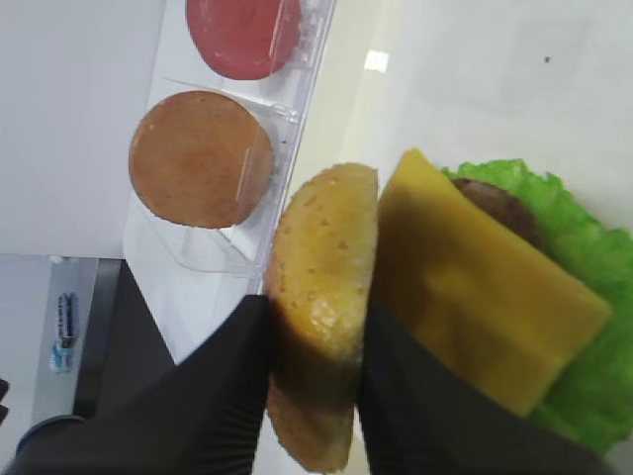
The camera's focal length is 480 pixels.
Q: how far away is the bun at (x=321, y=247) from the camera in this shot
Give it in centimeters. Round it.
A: That's 11 centimeters.
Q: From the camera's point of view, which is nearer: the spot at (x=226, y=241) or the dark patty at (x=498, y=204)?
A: It's the dark patty at (x=498, y=204).
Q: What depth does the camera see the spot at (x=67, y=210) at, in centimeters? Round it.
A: 72 centimeters from the camera.
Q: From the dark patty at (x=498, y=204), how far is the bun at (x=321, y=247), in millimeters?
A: approx 64 millimeters
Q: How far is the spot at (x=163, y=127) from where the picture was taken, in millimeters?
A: Approximately 311 millimeters.
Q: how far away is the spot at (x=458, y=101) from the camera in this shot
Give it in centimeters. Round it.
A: About 22 centimeters.
